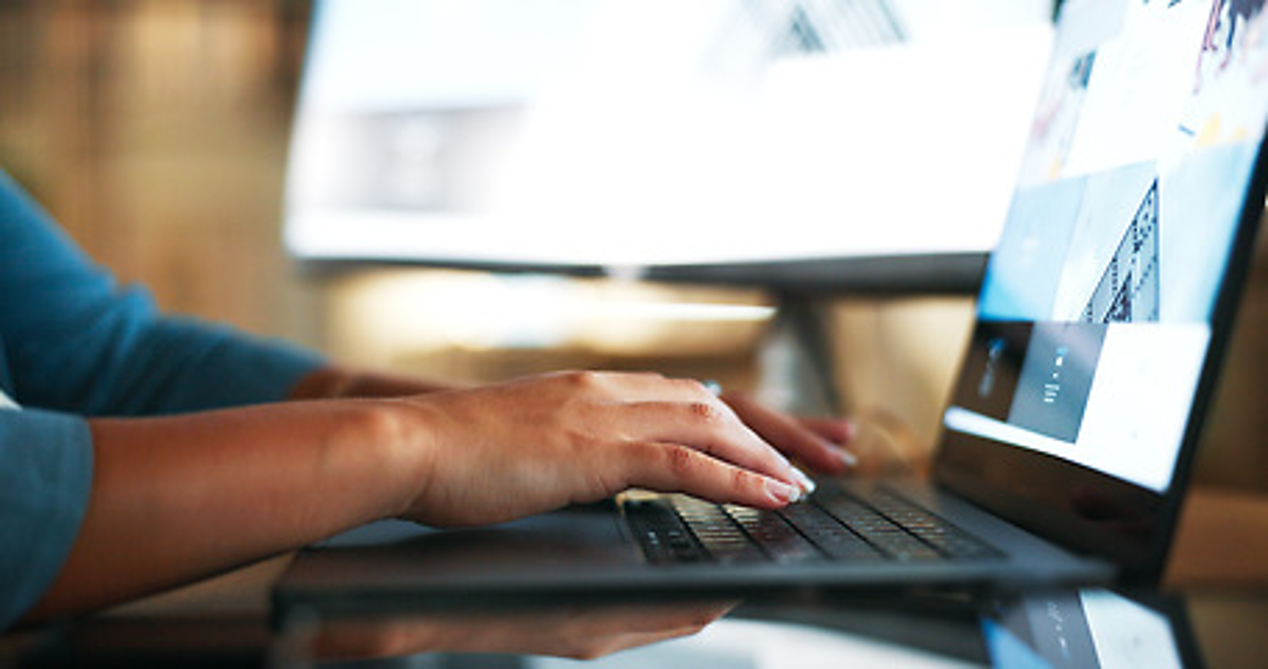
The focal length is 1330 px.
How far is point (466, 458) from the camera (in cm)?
49.6
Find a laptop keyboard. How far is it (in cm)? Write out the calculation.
Location: (798, 531)
Edges: (631, 528), (999, 553)
Size in pixels = sqrt((999 - 631)**2 + (553 - 528)**2) = 369 px
True size ~ 14.5 cm
Depth = focal length * true size / size in pixels = 1330 * 14.5 / 369 = 52.3 cm
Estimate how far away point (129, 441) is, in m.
0.435
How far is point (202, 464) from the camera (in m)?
0.435
